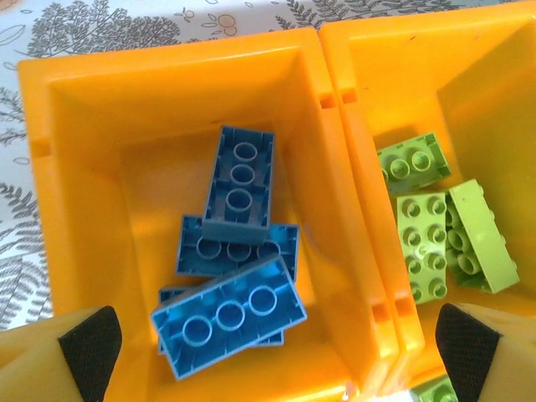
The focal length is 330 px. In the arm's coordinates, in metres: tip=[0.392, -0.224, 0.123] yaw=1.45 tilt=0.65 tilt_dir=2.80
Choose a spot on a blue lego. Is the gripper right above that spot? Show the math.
Blue lego: at (219, 318)
Going straight down, the gripper lands at: (256, 298)
Offset right in the image ≈ -0.017 m
Offset up in the image ≈ -0.008 m
Image right, in the arm's axes = (cos(yaw), sin(yaw)) = (cos(1.45), sin(1.45)) = (0.121, 0.993)
Image up, in the arm's axes = (-sin(yaw), cos(yaw)) = (-0.993, 0.121)
Move = offset right × image right + offset up × image up = -0.017 × (0.121, 0.993) + (-0.008) × (-0.993, 0.121) = (0.006, -0.018) m
Target = tip + move = (0.392, -0.224) + (0.006, -0.018) = (0.398, -0.242) m
Length of the move = √(0.006² + (-0.018)²) = 0.019 m
Lined up (within 0.02 m)? 0.019 < 0.02, so yes
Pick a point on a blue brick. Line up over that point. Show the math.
Blue brick: at (237, 211)
Going straight down, the gripper lands at: (256, 298)
Offset right in the image ≈ -0.009 m
Offset up in the image ≈ 0.040 m
Image right, in the arm's axes = (cos(yaw), sin(yaw)) = (cos(1.45), sin(1.45)) = (0.121, 0.993)
Image up, in the arm's axes = (-sin(yaw), cos(yaw)) = (-0.993, 0.121)
Move = offset right × image right + offset up × image up = -0.009 × (0.121, 0.993) + 0.040 × (-0.993, 0.121) = (-0.041, -0.004) m
Target = tip + move = (0.392, -0.224) + (-0.041, -0.004) = (0.351, -0.228) m
Length of the move = √((-0.041)² + (-0.004)²) = 0.041 m
Lined up to begin with (within 0.02 m)? 0.041 ≥ 0.02, so no
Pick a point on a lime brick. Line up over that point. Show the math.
Lime brick: at (420, 213)
Going straight down, the gripper lands at: (256, 298)
Offset right in the image ≈ 0.092 m
Offset up in the image ≈ 0.041 m
Image right, in the arm's axes = (cos(yaw), sin(yaw)) = (cos(1.45), sin(1.45)) = (0.121, 0.993)
Image up, in the arm's axes = (-sin(yaw), cos(yaw)) = (-0.993, 0.121)
Move = offset right × image right + offset up × image up = 0.092 × (0.121, 0.993) + 0.041 × (-0.993, 0.121) = (-0.030, 0.096) m
Target = tip + move = (0.392, -0.224) + (-0.030, 0.096) = (0.362, -0.128) m
Length of the move = √((-0.030)² + 0.096²) = 0.101 m
Lined up to begin with (within 0.02 m)? 0.101 ≥ 0.02, so no
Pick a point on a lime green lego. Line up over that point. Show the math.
Lime green lego: at (481, 264)
Going straight down, the gripper lands at: (256, 298)
Offset right in the image ≈ 0.129 m
Offset up in the image ≈ 0.013 m
Image right, in the arm's axes = (cos(yaw), sin(yaw)) = (cos(1.45), sin(1.45)) = (0.121, 0.993)
Image up, in the arm's axes = (-sin(yaw), cos(yaw)) = (-0.993, 0.121)
Move = offset right × image right + offset up × image up = 0.129 × (0.121, 0.993) + 0.013 × (-0.993, 0.121) = (0.003, 0.130) m
Target = tip + move = (0.392, -0.224) + (0.003, 0.130) = (0.395, -0.094) m
Length of the move = √(0.003² + 0.130²) = 0.130 m
Lined up to begin with (within 0.02 m)? 0.130 ≥ 0.02, so no
